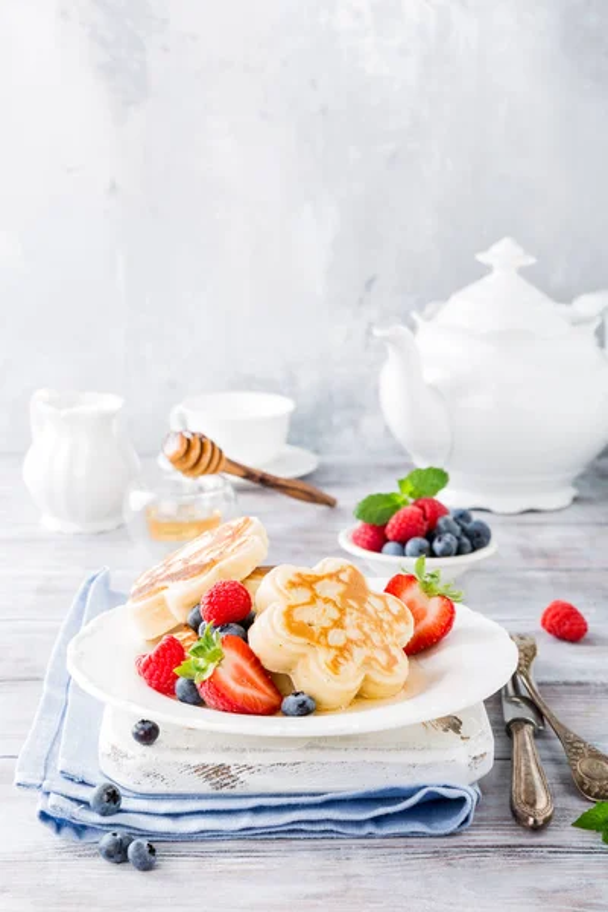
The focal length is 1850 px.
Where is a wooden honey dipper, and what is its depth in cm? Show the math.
Pixel: (215, 461)
Edges: (164, 443), (336, 502)
Size in pixels = sqrt((336 - 164)^2 + (502 - 443)^2) = 182 px
True size: about 13.0 cm
Depth = focal length * true size / size in pixels = 1850 * 13.0 / 182 = 132.1 cm
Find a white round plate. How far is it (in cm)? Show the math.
Pixel: (417, 704)
Edges: (76, 680), (511, 674)
Size in pixels = sqrt((511 - 76)^2 + (680 - 674)^2) = 435 px
True size: about 21.7 cm
Depth = focal length * true size / size in pixels = 1850 * 21.7 / 435 = 92.3 cm
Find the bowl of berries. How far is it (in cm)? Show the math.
Pixel: (417, 529)
Edges: (342, 529), (491, 535)
Size in pixels = sqrt((491 - 342)^2 + (535 - 529)^2) = 149 px
True size: about 9.4 cm
Depth = focal length * true size / size in pixels = 1850 * 9.4 / 149 = 116.7 cm
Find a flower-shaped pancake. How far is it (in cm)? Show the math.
Pixel: (332, 633)
Edges: (257, 592), (406, 674)
Size in pixels = sqrt((406 - 257)^2 + (674 - 592)^2) = 170 px
True size: about 8.4 cm
Depth = focal length * true size / size in pixels = 1850 * 8.4 / 170 = 91.4 cm
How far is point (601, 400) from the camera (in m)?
1.353
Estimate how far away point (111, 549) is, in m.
1.293
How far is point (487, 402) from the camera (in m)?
1.331
